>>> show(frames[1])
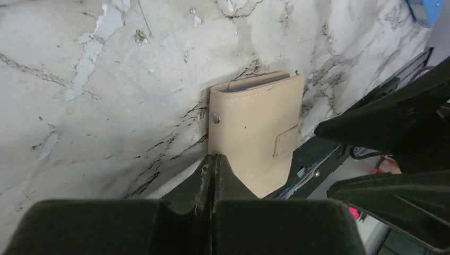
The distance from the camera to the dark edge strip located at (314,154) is 0.30 meters.
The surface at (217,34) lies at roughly 0.12 meters from the camera.
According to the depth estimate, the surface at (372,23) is 0.26 meters from the camera.
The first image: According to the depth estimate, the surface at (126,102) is 0.11 meters from the camera.
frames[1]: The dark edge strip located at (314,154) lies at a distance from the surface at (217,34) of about 0.23 meters.
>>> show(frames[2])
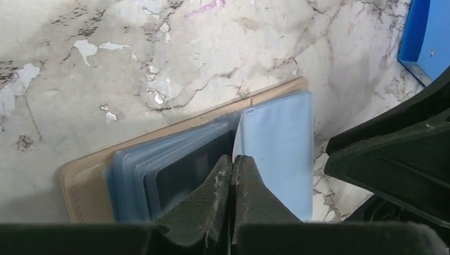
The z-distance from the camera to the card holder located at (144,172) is 0.14 meters.
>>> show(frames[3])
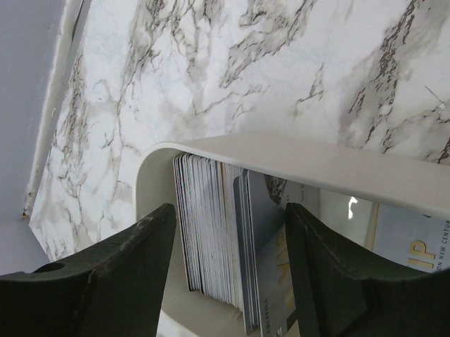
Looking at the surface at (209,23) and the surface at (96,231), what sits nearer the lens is the surface at (209,23).
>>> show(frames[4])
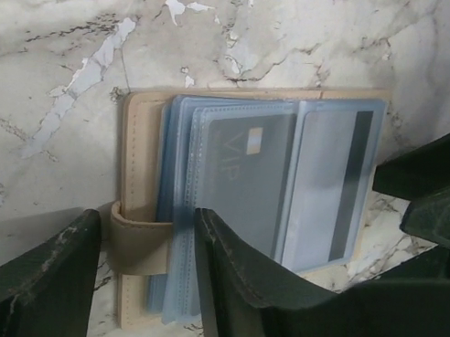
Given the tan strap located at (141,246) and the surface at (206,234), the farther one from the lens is the tan strap located at (141,246).
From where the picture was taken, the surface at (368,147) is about 0.23 meters away.
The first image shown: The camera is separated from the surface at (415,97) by 0.17 meters.
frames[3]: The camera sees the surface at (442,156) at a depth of 0.14 meters.
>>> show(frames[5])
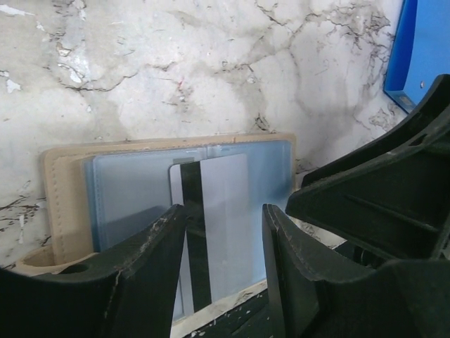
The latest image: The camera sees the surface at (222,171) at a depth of 0.18 meters.
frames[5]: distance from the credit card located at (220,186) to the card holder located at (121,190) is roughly 0.06 meters
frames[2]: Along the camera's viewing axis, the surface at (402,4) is 0.33 meters out.
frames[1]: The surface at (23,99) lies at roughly 0.08 meters from the camera.
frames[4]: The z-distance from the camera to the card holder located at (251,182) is 0.18 meters.
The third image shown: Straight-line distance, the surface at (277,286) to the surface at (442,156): 0.10 meters.
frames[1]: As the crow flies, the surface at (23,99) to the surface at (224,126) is 0.09 meters.
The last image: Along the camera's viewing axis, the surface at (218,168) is 0.17 meters out.
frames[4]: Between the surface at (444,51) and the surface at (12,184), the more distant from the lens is the surface at (444,51).
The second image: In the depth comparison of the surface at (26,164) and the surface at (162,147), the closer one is the surface at (26,164).
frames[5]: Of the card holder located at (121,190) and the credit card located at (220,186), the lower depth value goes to the card holder.
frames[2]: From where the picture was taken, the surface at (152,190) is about 0.14 meters away.
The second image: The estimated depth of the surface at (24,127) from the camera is 0.12 meters.
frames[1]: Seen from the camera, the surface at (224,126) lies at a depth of 0.14 meters.
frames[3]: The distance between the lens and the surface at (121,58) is 0.28 meters.
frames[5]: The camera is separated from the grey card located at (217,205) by 0.18 meters.
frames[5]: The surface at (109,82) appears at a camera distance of 0.14 meters.
